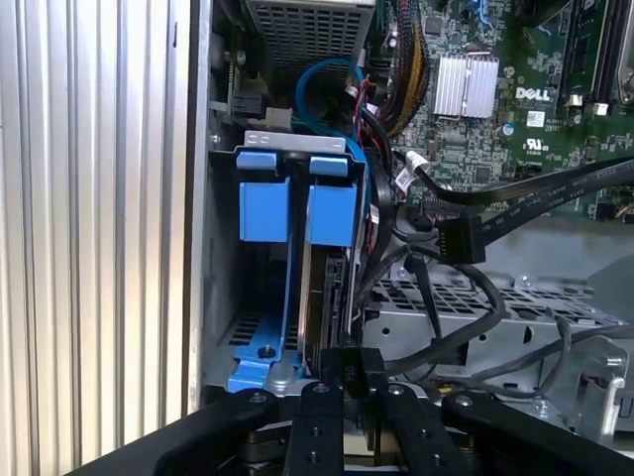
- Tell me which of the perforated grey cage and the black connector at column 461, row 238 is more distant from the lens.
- the perforated grey cage
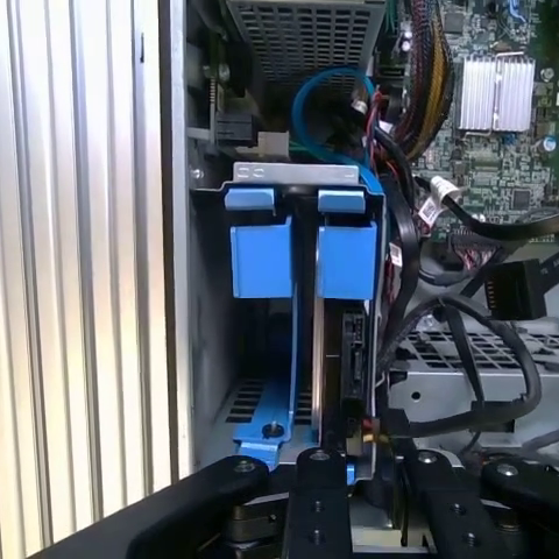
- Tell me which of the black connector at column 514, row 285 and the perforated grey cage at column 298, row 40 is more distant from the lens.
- the perforated grey cage
